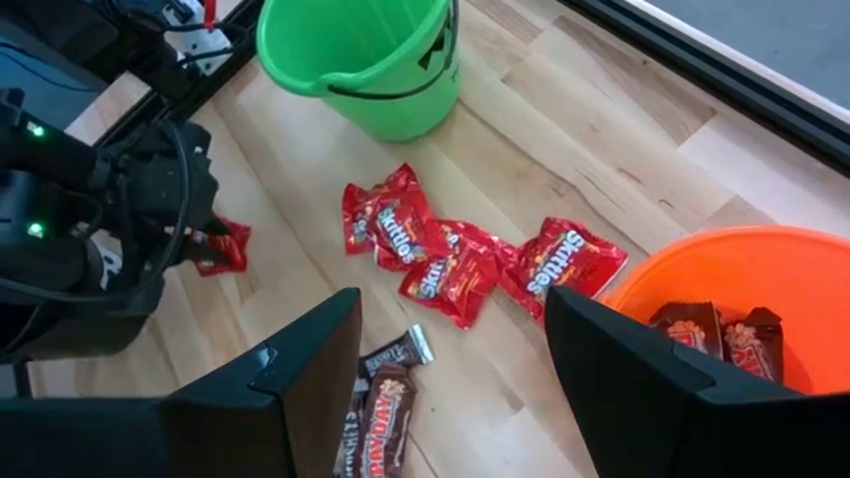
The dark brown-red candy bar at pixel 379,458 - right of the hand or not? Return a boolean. false
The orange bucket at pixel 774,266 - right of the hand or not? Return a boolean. true
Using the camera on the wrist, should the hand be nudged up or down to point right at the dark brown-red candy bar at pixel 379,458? Down, in its own frame.
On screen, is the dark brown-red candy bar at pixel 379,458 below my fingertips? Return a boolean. True.
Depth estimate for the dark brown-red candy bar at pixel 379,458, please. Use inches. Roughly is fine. Approximately 12 in.
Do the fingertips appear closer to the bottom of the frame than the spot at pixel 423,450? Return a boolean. False.
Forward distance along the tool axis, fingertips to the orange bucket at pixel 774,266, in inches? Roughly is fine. Approximately 4 in.
